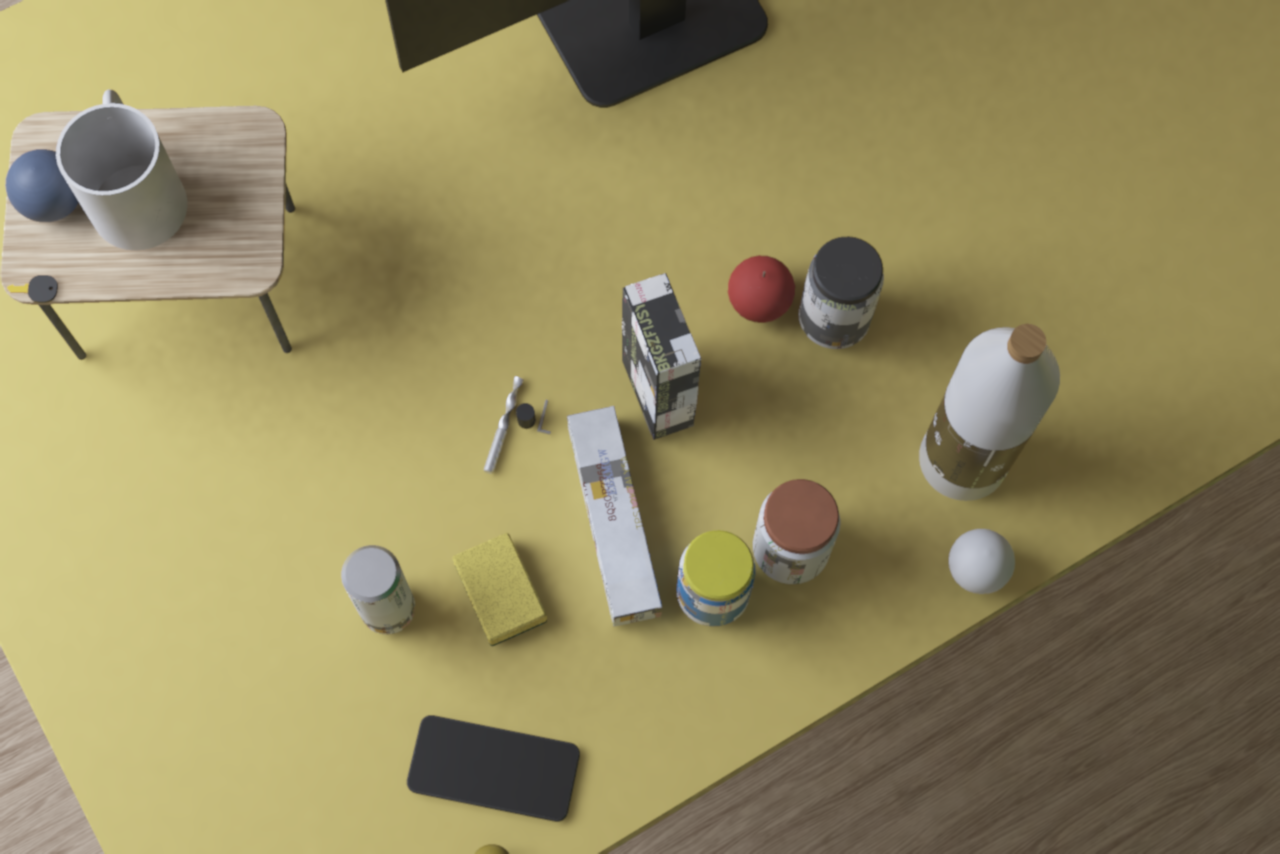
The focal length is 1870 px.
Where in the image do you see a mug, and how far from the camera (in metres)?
(115, 162), 1.726 metres

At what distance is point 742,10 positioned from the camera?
2.01 m

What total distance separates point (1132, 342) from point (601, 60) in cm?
62.6

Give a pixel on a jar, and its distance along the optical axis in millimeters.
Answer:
[796, 531], 1705 millimeters

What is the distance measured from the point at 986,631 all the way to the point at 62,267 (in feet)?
4.79

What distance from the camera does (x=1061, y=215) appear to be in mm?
1941

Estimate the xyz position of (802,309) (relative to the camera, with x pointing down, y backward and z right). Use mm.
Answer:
(-117, -1865, 162)

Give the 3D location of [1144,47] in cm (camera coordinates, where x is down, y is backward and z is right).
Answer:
(-40.8, -200.9, 54.2)

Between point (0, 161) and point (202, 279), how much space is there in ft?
1.27

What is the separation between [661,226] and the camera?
193.2cm

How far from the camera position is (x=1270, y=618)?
2.67m

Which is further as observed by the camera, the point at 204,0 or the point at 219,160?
the point at 204,0

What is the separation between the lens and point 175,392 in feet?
6.12

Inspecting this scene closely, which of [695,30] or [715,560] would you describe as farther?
[695,30]

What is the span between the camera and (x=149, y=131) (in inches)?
65.33

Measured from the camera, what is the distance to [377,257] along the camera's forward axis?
191.7 cm

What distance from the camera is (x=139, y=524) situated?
1.82 m

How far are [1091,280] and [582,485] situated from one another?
56.8 cm

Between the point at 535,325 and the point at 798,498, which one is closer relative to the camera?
the point at 798,498
